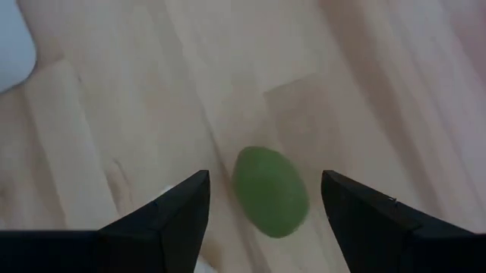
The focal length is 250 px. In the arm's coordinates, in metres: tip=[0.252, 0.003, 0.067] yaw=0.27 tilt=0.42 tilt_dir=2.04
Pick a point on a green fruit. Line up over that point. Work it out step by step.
Green fruit: pixel (269, 190)
Where the gripper would land: (268, 171)
Error right in the picture ≈ 0.000 m
Error up in the picture ≈ -0.011 m
Picture right, in the arm's axes = (cos(yaw), sin(yaw)) = (cos(0.27), sin(0.27)) = (0.964, 0.267)
Picture up, in the arm's axes = (-sin(yaw), cos(yaw)) = (-0.267, 0.964)
Move = error right * picture right + error up * picture up = 0.000 * (0.964, 0.267) + (-0.011) * (-0.267, 0.964) = (0.003, -0.011) m
Goal = tip + move = (0.252, 0.003) + (0.003, -0.011) = (0.255, -0.008) m
Length of the move = sqrt(0.003^2 + (-0.011)^2) = 0.011 m
Lined up already (within 0.02 m)? 0.011 < 0.02, so yes
